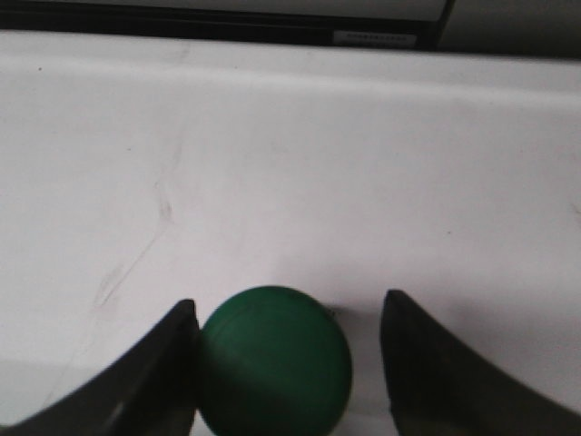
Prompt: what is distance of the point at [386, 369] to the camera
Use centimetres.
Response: It's roughly 11.2 centimetres from the lens.

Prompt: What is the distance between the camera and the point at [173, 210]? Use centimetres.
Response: Close to 19.6 centimetres.

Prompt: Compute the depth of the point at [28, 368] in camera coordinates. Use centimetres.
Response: Somewhere near 18.0 centimetres.

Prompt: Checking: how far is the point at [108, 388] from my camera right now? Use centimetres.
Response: Roughly 7.5 centimetres.

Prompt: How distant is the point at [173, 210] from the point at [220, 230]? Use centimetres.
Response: Approximately 2.3 centimetres.

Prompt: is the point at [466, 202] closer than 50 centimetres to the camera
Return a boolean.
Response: True

